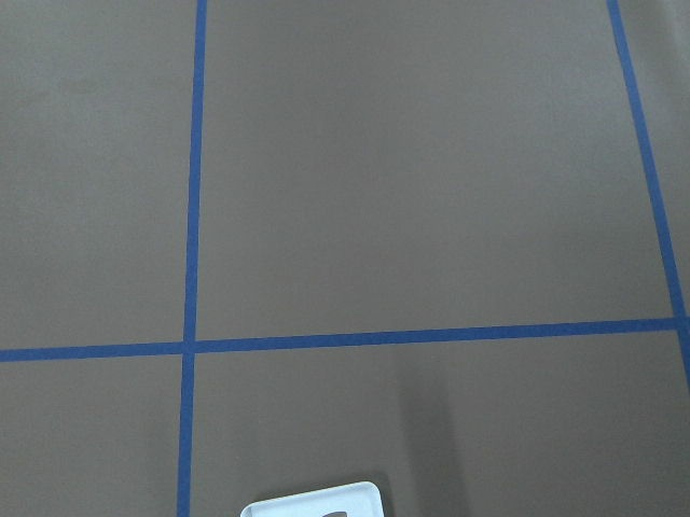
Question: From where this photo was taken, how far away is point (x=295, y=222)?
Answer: Point (x=295, y=222) sits about 43.5 centimetres away.

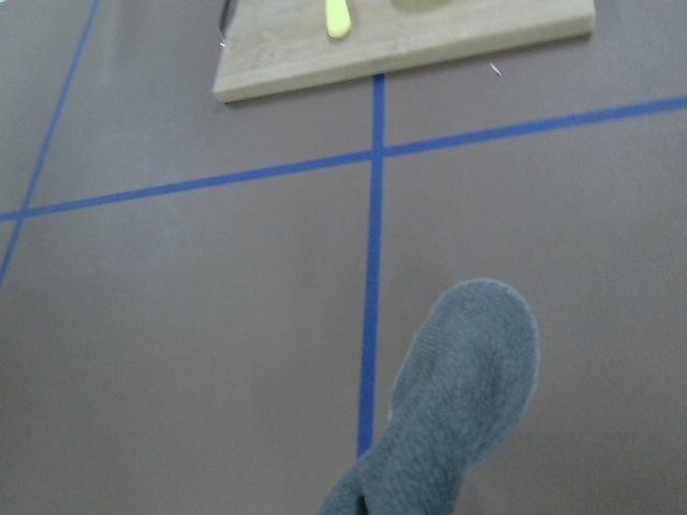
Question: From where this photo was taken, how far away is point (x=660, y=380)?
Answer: Point (x=660, y=380) sits about 27.0 centimetres away.

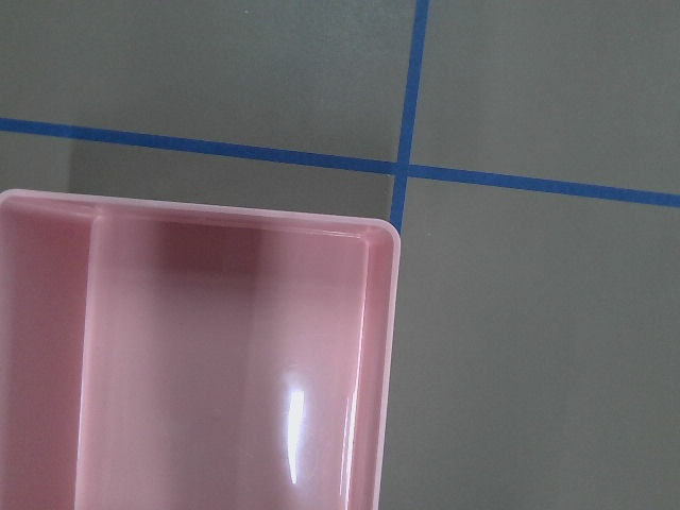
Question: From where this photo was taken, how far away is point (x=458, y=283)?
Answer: Point (x=458, y=283) sits about 40.2 centimetres away.

